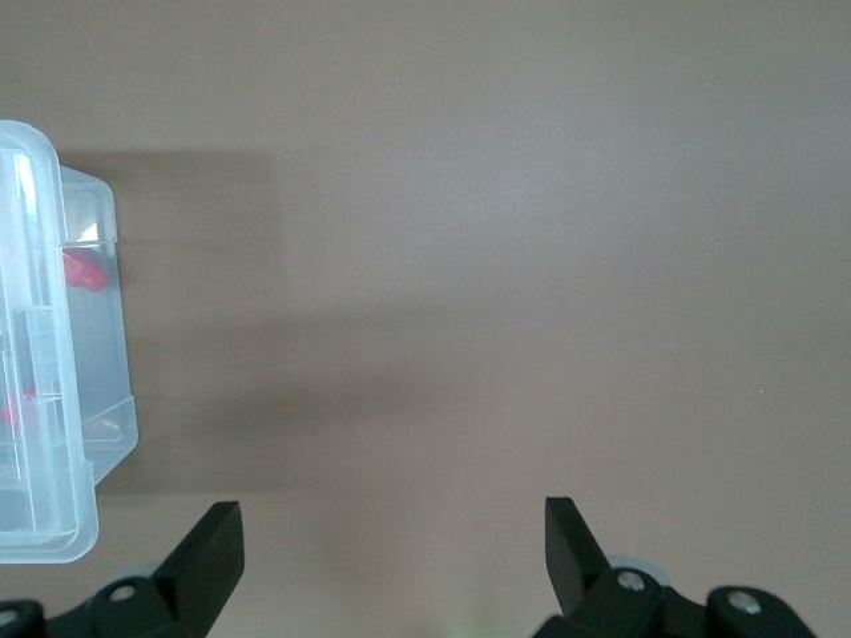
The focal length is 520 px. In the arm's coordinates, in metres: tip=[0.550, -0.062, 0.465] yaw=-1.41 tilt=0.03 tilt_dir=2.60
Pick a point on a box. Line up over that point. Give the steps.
Box: pixel (67, 399)
Where the gripper would land: (423, 318)
Gap right in the picture ≈ -0.326 m
Gap up in the picture ≈ -0.049 m
Picture right, in the arm's axes = (cos(yaw), sin(yaw)) = (cos(-1.41), sin(-1.41)) = (0.160, -0.987)
Picture up, in the arm's axes = (-sin(yaw), cos(yaw)) = (0.987, 0.160)
Move = gap right × picture right + gap up × picture up = -0.326 × (0.160, -0.987) + (-0.049) × (0.987, 0.160) = (-0.101, 0.314) m
Goal = tip + move = (0.550, -0.062) + (-0.101, 0.314) = (0.449, 0.252) m
Distance to move = √((-0.101)² + 0.314²) = 0.330 m
Lined up before the move (within 0.02 m)? 0.330 ≥ 0.02, so no
